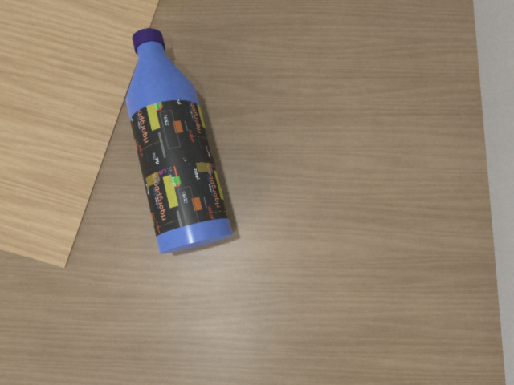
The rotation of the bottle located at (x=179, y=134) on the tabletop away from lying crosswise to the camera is 75°.
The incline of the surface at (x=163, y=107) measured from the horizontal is 7°.
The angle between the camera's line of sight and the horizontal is 81°.
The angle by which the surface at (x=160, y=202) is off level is 33°.
